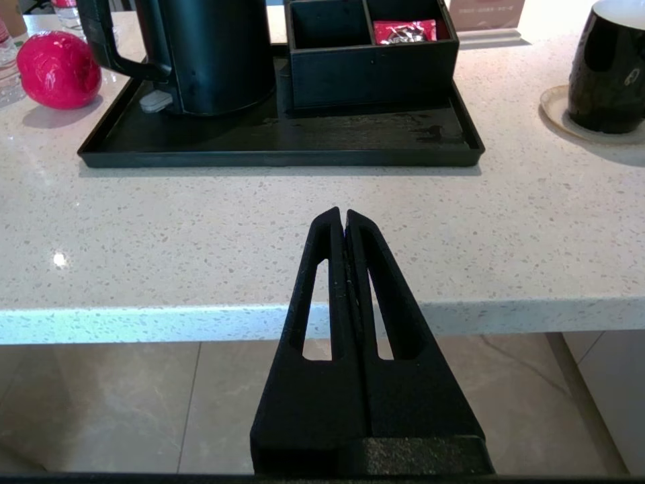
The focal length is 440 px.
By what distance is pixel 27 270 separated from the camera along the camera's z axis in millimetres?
300

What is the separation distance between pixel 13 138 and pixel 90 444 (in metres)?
0.953

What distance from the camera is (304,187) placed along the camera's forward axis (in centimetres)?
36.3

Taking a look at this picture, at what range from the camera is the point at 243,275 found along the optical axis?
0.965ft

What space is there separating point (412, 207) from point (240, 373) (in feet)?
3.270

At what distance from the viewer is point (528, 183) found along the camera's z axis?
36.6cm

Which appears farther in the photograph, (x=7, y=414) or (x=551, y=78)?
(x=7, y=414)

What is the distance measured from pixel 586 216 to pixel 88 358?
131.8 centimetres

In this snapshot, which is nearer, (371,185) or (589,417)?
(371,185)

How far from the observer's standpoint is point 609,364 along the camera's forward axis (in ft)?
3.338

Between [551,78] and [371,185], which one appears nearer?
[371,185]

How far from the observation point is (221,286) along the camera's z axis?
0.944ft

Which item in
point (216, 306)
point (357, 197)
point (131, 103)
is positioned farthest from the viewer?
point (131, 103)

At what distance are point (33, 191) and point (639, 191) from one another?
1.655 ft

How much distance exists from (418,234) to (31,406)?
128.6 cm

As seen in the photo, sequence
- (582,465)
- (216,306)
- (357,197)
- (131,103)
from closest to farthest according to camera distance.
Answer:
(216,306)
(357,197)
(131,103)
(582,465)

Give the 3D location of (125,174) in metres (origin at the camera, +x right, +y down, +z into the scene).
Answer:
(-0.175, -0.060, 0.379)

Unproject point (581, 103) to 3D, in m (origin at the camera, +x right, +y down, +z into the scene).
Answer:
(0.241, -0.129, 0.412)

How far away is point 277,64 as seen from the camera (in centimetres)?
52.4

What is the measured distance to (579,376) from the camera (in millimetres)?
1187

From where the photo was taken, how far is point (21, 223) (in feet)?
1.098

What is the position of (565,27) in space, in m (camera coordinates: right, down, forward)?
(0.338, -0.299, 0.616)

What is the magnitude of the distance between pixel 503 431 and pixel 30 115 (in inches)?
46.25
